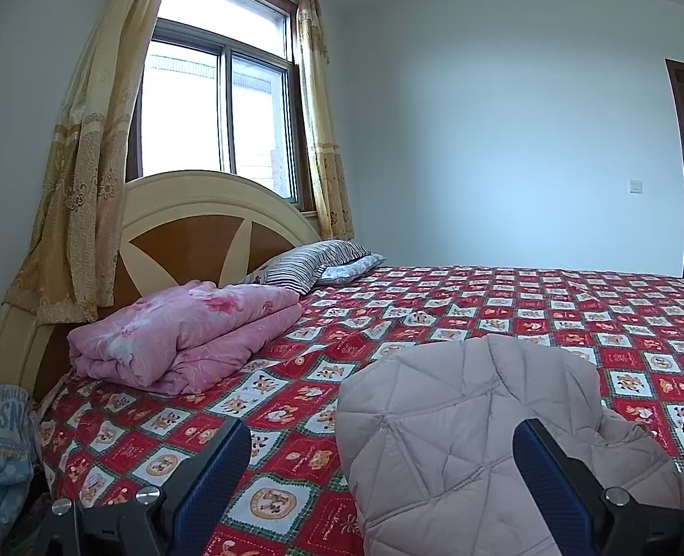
- At what distance from the camera does the folded pink quilt located at (x=185, y=331) appear? Answer in a sentence.
- Looking through the camera, the folded pink quilt located at (x=185, y=331) is about 0.65 m away.
- For this image, is the camera closer to the headboard located at (x=196, y=218) or not, when compared with the pale pink-grey quilted jacket located at (x=468, y=461)?
- No.
- how far past the spot at (x=466, y=90) is the spot at (x=372, y=203), depth-wise
Answer in a sentence.
- Along the optical axis, the spot at (x=372, y=203) is offset behind the spot at (x=466, y=90) by 0.51 m.
